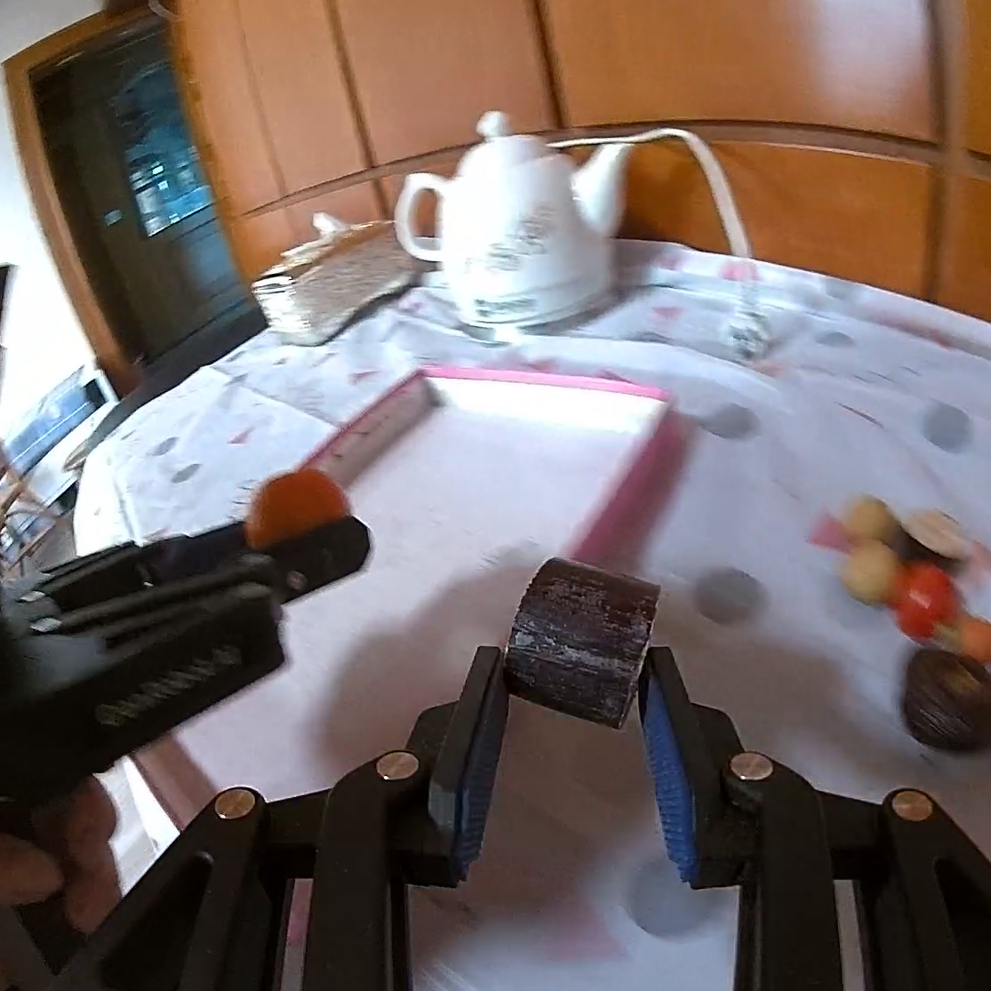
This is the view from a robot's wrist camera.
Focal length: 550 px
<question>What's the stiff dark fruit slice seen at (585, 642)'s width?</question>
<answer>Around 2.9 cm</answer>
